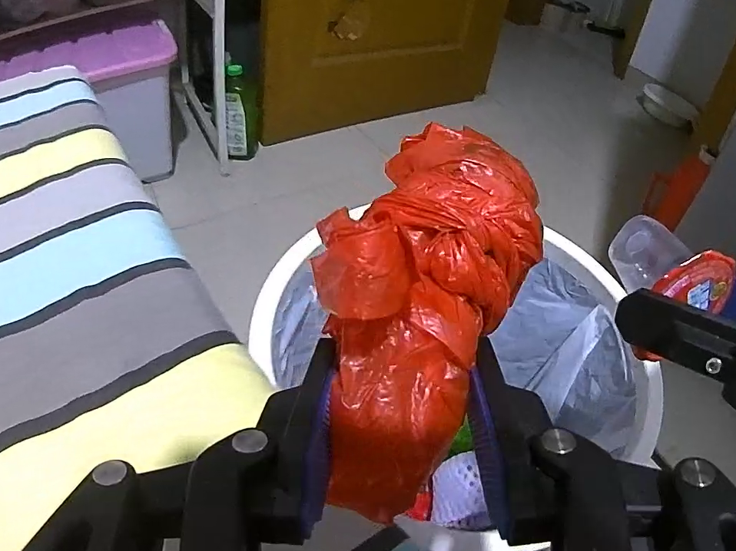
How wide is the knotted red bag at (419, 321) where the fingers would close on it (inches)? 1.7 inches
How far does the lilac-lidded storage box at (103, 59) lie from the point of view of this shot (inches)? 30.5 inches
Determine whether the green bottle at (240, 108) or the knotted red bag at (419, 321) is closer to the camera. The knotted red bag
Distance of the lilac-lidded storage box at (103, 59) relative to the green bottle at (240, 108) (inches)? 13.8 inches
